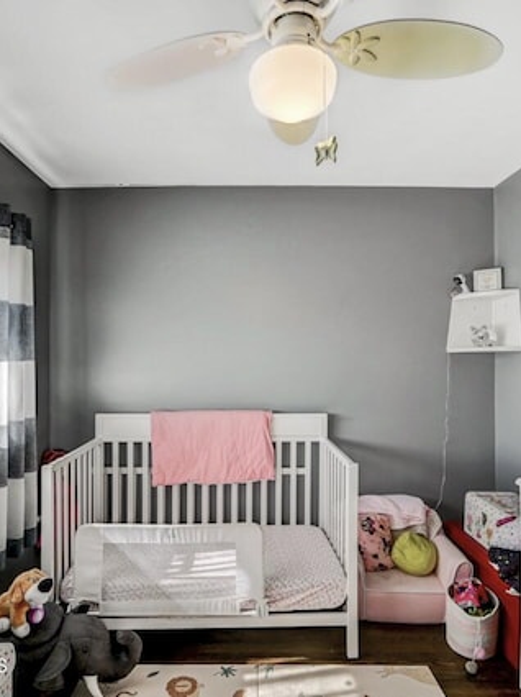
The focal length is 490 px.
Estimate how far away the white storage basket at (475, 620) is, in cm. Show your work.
Edges: (475, 578), (470, 662)
Real size ≈ 37.6 cm
Size in pixels = √((475 − 470)² + (662 − 578)²) = 84 px
Distance from the camera = focal length × real size / size in pixels = 490 × 37.6 / 84 = 219.3 cm
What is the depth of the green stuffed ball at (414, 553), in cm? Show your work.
Edges: (390, 553), (438, 553)
Real size ≈ 25.2 cm
Size in pixels = 438 − 390 = 48 px
Distance from the camera = focal length × real size / size in pixels = 490 × 25.2 / 48 = 257.2 cm
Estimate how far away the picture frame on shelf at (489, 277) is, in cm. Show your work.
Edges: (472, 279), (503, 279)
Real size ≈ 18.5 cm
Size in pixels = 503 − 472 = 31 px
Distance from the camera = focal length × real size / size in pixels = 490 × 18.5 / 31 = 292.4 cm
